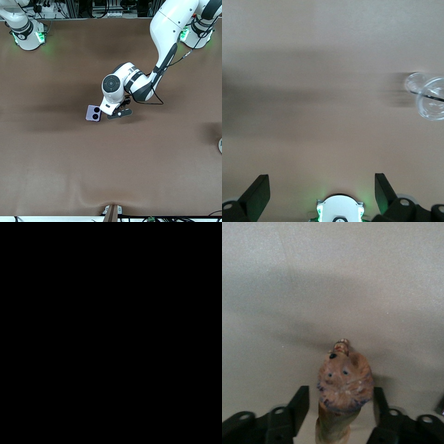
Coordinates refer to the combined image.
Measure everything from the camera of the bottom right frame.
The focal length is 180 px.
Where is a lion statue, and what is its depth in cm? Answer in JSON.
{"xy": [342, 386], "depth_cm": 8.8}
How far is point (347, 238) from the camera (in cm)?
13.2
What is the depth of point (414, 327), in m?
0.144
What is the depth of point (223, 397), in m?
0.185
